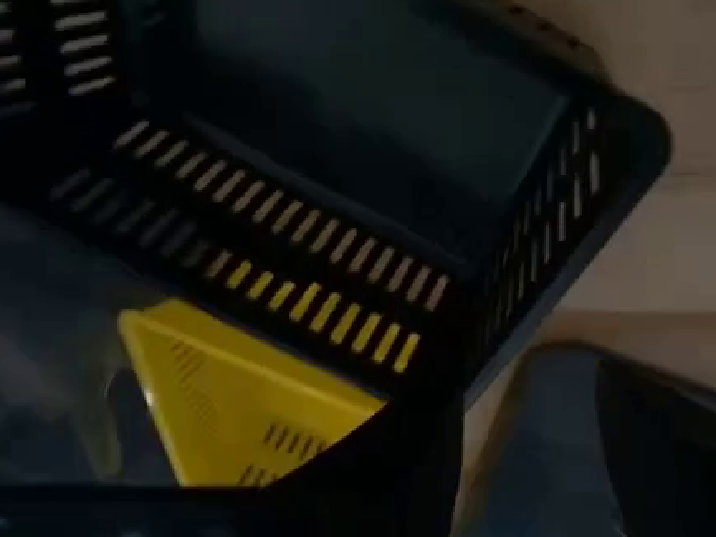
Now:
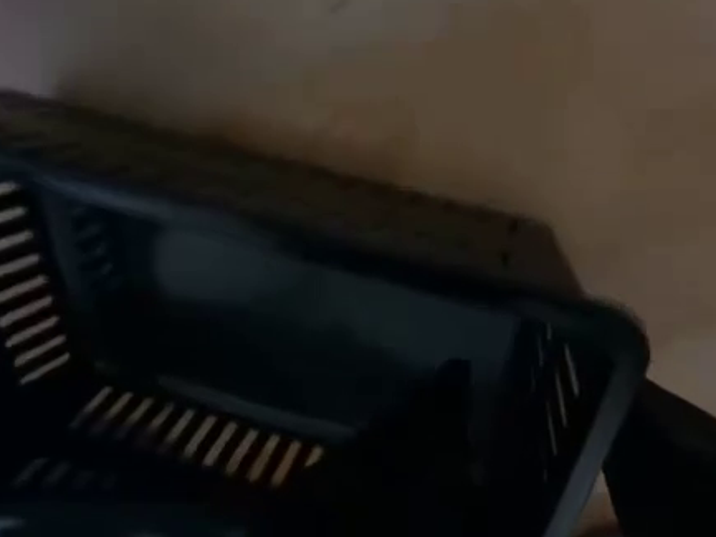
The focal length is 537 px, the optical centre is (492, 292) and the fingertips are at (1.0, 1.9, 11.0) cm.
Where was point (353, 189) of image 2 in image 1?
out of view
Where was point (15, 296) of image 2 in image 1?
[75, 3]
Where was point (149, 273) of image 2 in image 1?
[194, 27]
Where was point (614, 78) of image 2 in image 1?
out of view
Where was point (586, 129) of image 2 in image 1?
out of view
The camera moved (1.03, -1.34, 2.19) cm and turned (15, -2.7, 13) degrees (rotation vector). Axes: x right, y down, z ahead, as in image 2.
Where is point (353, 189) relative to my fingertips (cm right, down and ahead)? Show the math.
Same point in image 1: out of view, so can't triangulate
Estimated depth ≈ 10.9 cm
Right of the camera = (x − centre x) × depth / focal length = (353 − 492) × 10.9 / 537 = -2.8 cm
Down from the camera = (y − centre y) × depth / focal length = (189 − 292) × 10.9 / 537 = -2.1 cm
From the fingertips = (right, down, depth) − fingertips = (-2.8, -2.1, 10.9) − (1.0, 1.9, 11.0) = (-3.8, -4.0, -0.1) cm
Between the fingers? no
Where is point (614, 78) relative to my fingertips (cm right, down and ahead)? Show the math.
Same point in image 1: out of view, so can't triangulate
Estimated depth ≈ 10.3 cm
Right of the camera = (x − centre x) × depth / focal length = (614 − 492) × 10.3 / 537 = 2.3 cm
Down from the camera = (y − centre y) × depth / focal length = (78 − 292) × 10.3 / 537 = -4.1 cm
From the fingertips = (right, down, depth) − fingertips = (2.3, -4.1, 10.3) − (1.0, 1.9, 11.0) = (1.3, -6.0, -0.7) cm
Between the fingers? no
